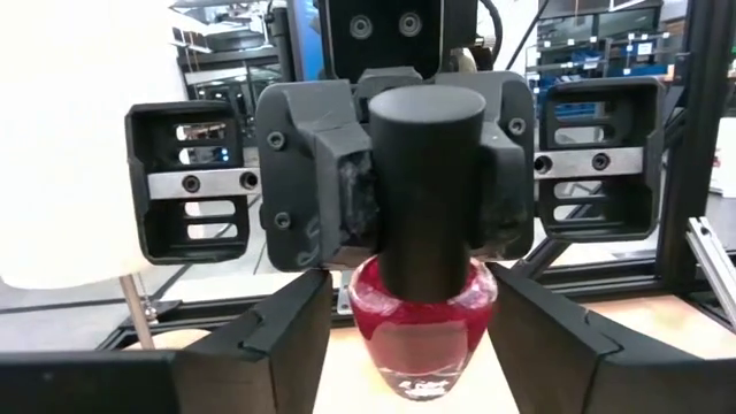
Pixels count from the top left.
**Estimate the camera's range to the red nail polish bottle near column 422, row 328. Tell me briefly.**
Close to 6.2 centimeters.

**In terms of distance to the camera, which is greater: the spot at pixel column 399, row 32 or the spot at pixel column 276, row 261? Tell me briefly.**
The spot at pixel column 399, row 32 is further.

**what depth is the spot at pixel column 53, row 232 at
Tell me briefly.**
The spot at pixel column 53, row 232 sits about 27.0 centimeters away.

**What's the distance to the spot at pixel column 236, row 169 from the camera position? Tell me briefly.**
Close to 13.3 centimeters.

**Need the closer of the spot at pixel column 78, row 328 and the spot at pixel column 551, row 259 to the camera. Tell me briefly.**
The spot at pixel column 551, row 259, I think.

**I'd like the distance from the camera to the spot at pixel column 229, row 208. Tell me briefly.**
Approximately 14.5 centimeters.

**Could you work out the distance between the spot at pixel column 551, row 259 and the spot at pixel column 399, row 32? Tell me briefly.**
The distance is about 39.7 centimeters.

